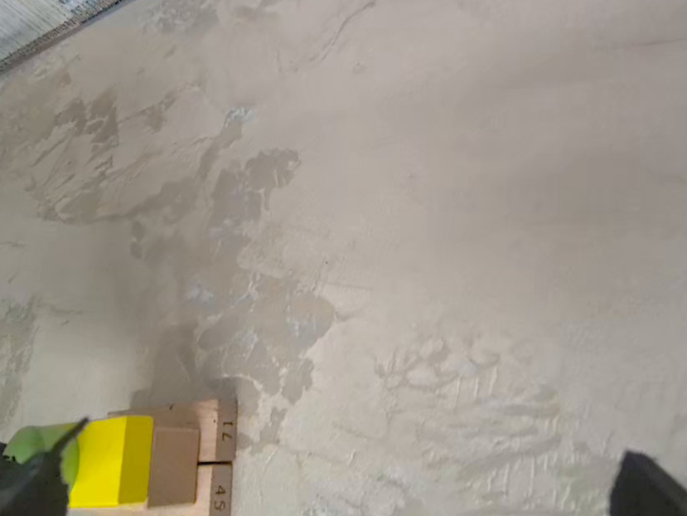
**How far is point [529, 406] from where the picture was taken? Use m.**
0.219 meters.

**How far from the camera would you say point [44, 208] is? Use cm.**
41.4 centimeters.

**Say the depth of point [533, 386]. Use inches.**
8.7 inches.

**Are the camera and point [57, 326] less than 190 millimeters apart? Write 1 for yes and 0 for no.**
0

